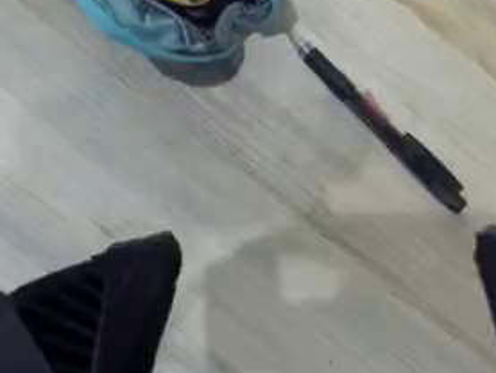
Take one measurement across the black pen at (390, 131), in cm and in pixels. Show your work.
Physical size: about 13.9 cm
Endpoints: (297, 38), (465, 206)
Size in the image = sqrt((465 - 297)^2 + (206 - 38)^2) = 238 px
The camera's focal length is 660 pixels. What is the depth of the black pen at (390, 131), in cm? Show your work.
Distance from the camera = focal length * physical size / size in the image = 660 * 13.9 / 238 = 38.5 cm
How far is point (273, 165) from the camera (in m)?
0.383
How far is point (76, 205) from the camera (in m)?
0.379
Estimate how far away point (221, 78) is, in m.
0.382
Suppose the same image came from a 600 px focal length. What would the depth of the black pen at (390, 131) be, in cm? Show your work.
Distance from the camera = focal length * physical size / size in the image = 600 * 13.9 / 238 = 35.0 cm
